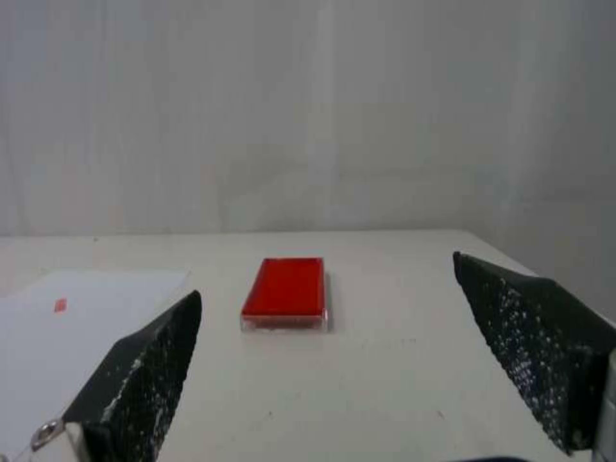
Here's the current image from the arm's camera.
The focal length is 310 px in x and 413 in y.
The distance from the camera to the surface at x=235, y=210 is 0.575 m.
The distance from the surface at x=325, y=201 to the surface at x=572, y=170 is 0.436 m.
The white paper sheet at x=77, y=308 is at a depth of 0.348 m.
